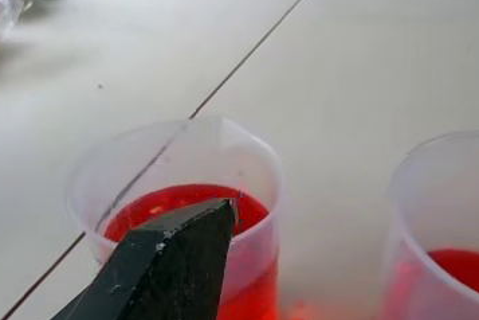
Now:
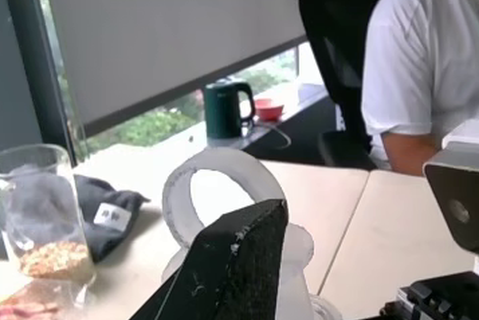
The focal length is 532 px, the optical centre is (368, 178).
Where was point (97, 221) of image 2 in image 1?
out of view
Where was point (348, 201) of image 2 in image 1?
out of view
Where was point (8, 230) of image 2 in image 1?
out of view
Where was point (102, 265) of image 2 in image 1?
out of view
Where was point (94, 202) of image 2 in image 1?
out of view
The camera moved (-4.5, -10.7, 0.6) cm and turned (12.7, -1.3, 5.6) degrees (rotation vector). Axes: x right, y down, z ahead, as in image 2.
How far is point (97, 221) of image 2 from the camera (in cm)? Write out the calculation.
In image 1: out of view, so can't triangulate
Depth ~ 51.7 cm
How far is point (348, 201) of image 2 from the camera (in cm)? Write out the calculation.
In image 1: out of view, so can't triangulate
Depth ~ 62.3 cm
